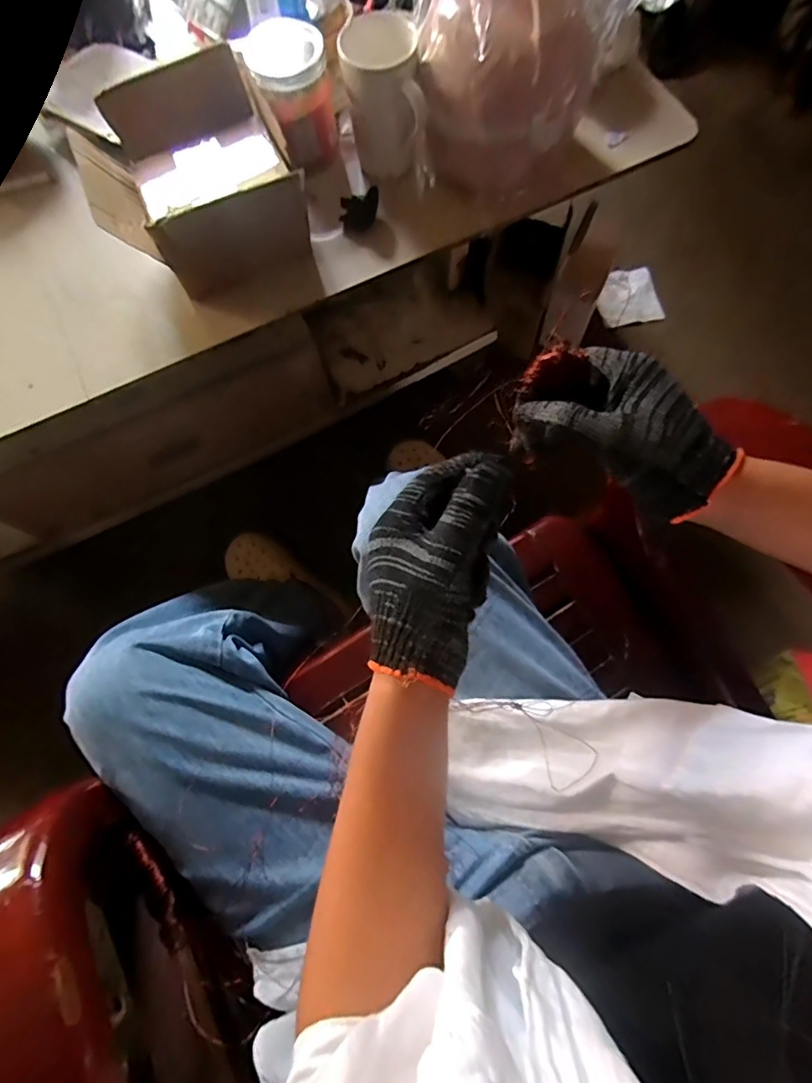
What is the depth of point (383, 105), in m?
0.530
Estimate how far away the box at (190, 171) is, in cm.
55.6
